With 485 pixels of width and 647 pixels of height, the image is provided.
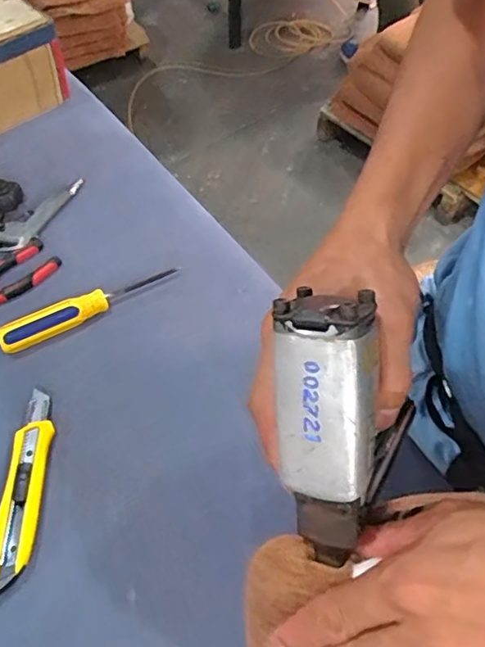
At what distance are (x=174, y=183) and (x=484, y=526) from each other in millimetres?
578

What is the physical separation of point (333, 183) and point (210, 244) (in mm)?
1209

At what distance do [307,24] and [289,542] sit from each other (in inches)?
92.08

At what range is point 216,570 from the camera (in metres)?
0.47

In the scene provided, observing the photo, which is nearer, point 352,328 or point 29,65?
point 352,328

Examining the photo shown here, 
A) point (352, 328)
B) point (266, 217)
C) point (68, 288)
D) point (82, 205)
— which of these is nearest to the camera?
point (352, 328)

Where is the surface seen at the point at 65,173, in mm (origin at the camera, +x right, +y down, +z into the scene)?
(-229, -194, 694)

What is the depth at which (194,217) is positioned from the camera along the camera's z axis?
706 mm

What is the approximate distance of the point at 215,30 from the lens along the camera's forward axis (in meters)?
2.37

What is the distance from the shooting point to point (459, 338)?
0.40 meters

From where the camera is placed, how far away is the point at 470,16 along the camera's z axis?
0.33 m

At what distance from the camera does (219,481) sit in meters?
0.50

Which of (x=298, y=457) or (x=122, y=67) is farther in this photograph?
(x=122, y=67)

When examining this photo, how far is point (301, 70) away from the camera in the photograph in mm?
2075

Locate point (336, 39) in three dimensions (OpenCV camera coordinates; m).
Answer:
(0.369, -1.110, 2.126)

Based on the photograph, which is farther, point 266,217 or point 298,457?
point 266,217

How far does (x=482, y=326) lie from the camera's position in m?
0.37

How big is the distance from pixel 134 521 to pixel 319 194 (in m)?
1.42

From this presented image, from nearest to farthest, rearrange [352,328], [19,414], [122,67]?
1. [352,328]
2. [19,414]
3. [122,67]

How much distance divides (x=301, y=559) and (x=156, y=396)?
0.27 meters

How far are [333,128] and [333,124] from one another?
0.049 feet

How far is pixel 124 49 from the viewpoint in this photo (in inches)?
80.06

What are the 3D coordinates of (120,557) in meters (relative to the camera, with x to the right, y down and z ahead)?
(-0.098, 0.184, 0.463)
